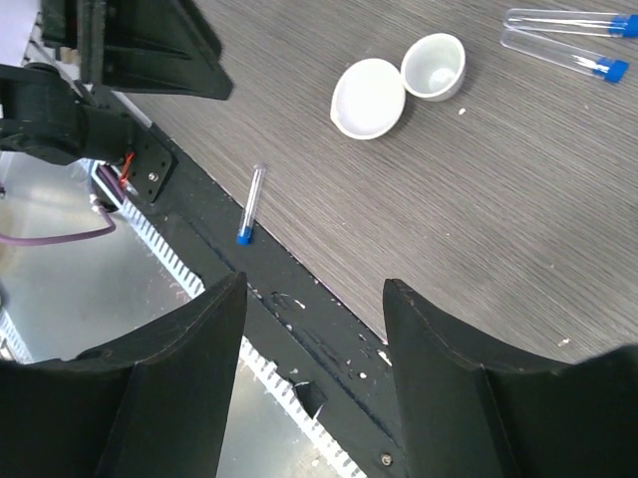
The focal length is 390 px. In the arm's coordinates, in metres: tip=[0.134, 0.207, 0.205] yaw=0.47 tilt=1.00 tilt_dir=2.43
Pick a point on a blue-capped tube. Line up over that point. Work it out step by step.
Blue-capped tube: pixel (585, 62)
Going straight down, the gripper lands at: (436, 265)
Gap right in the image: about 0.102 m
Gap up in the image: about 0.141 m
Image right, in the arm's axes = (cos(yaw), sin(yaw)) = (cos(0.47), sin(0.47)) = (0.892, 0.453)
Image up, in the arm's axes = (-sin(yaw), cos(yaw)) = (-0.453, 0.892)
Move = gap right * image right + gap up * image up = 0.102 * (0.892, 0.453) + 0.141 * (-0.453, 0.892) = (0.027, 0.172) m
New position = tip + move = (0.134, 0.207) + (0.027, 0.172) = (0.161, 0.379) m
Length of the move = sqrt(0.027^2 + 0.172^2) = 0.174 m
Lined up to begin with (within 0.02 m)? 0.174 >= 0.02, so no
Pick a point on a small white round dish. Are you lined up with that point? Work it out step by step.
Small white round dish: pixel (369, 99)
Going straight down, the gripper lands at: (436, 265)
Gap right in the image: about -0.051 m
Gap up in the image: about 0.139 m
Image right, in the arm's axes = (cos(yaw), sin(yaw)) = (cos(0.47), sin(0.47)) = (0.892, 0.453)
Image up, in the arm's axes = (-sin(yaw), cos(yaw)) = (-0.453, 0.892)
Move = gap right * image right + gap up * image up = -0.051 * (0.892, 0.453) + 0.139 * (-0.453, 0.892) = (-0.108, 0.101) m
New position = tip + move = (0.134, 0.207) + (-0.108, 0.101) = (0.026, 0.308) m
Length of the move = sqrt((-0.108)^2 + 0.101^2) = 0.148 m
Lined up (within 0.02 m)? 0.148 >= 0.02, so no
